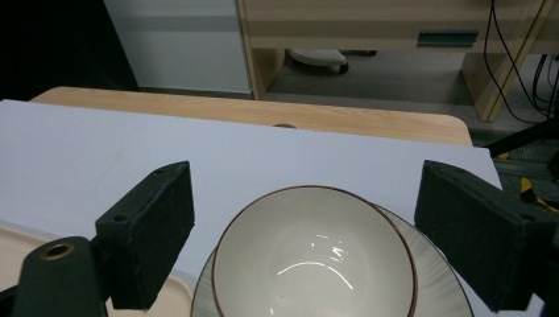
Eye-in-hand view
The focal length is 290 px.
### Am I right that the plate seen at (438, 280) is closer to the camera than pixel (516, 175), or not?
Yes.

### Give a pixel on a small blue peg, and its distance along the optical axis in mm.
I can't spot any small blue peg.

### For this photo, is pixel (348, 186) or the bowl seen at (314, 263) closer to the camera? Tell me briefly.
The nearer one is the bowl seen at (314, 263).

